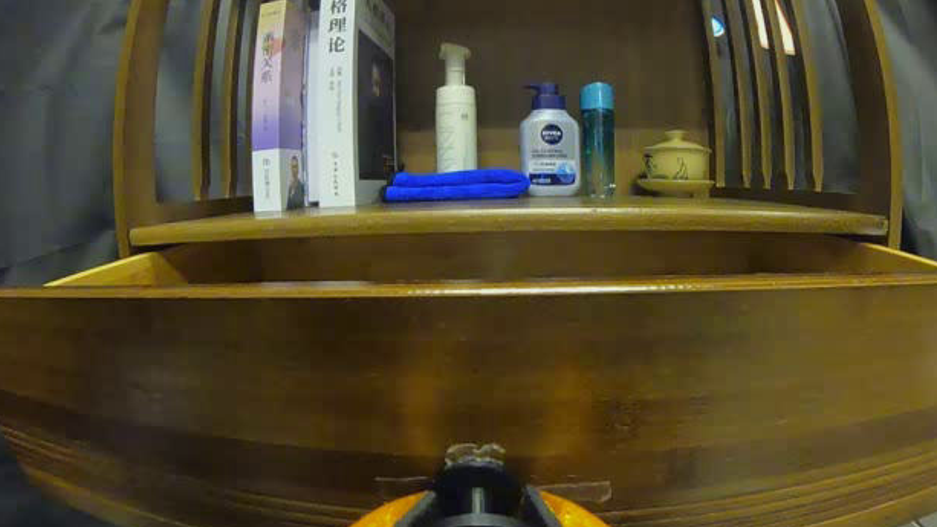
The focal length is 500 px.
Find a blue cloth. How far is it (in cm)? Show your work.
Location: (485, 182)
Edges: (387, 186), (527, 183)
Span in the image = √((527 − 387)² + (186 − 183)²) = 140 px
Real span ≈ 13.1 cm
Depth = focal length × real span / span in the image = 500 × 13.1 / 140 = 46.8 cm
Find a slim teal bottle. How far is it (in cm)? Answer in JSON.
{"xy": [593, 101], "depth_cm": 48.3}
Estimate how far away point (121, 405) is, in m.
0.150
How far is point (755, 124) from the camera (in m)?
0.439
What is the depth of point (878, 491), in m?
0.149
